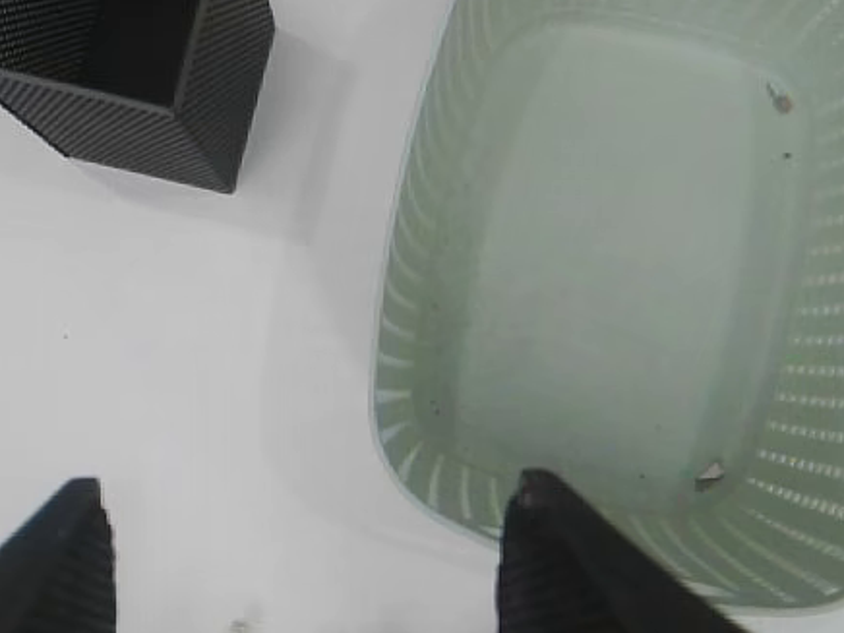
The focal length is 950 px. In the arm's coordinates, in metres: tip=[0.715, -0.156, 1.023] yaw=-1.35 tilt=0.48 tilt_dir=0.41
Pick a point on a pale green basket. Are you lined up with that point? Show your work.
Pale green basket: pixel (657, 279)
Going straight down, the gripper lands at: (350, 393)
Offset right in the picture ≈ 0.113 m
Offset up in the picture ≈ 0.041 m
Picture right, in the arm's axes = (cos(yaw), sin(yaw)) = (cos(-1.35), sin(-1.35)) = (0.219, -0.976)
Picture up, in the arm's axes = (-sin(yaw), cos(yaw)) = (0.976, 0.219)
Move = offset right × picture right + offset up × picture up = 0.113 × (0.219, -0.976) + 0.041 × (0.976, 0.219) = (0.065, -0.101) m
Goal = tip + move = (0.715, -0.156) + (0.065, -0.101) = (0.780, -0.257) m
Length of the move = √(0.065² + (-0.101)²) = 0.120 m
Lined up (within 0.02 m)? 0.120 ≥ 0.02, so no
